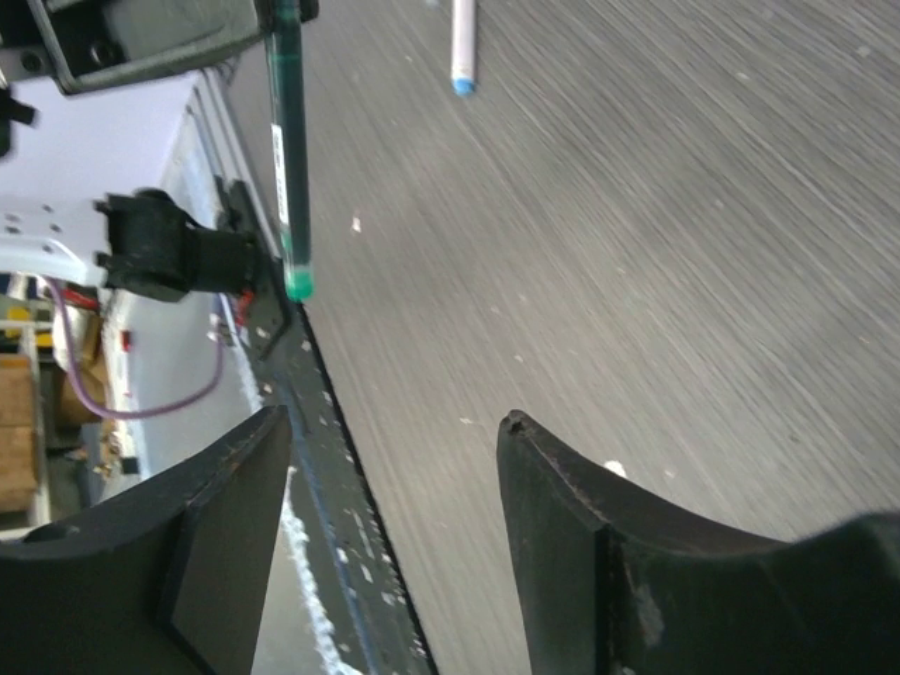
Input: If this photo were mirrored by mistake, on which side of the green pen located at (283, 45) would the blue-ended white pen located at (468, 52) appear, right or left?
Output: Left.
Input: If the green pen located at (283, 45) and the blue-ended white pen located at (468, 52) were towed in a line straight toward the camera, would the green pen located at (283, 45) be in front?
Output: Yes.
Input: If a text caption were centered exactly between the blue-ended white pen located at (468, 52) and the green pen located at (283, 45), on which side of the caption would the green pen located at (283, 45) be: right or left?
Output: Left.
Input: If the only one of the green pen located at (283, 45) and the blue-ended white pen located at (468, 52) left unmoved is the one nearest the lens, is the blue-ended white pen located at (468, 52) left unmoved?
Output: No.
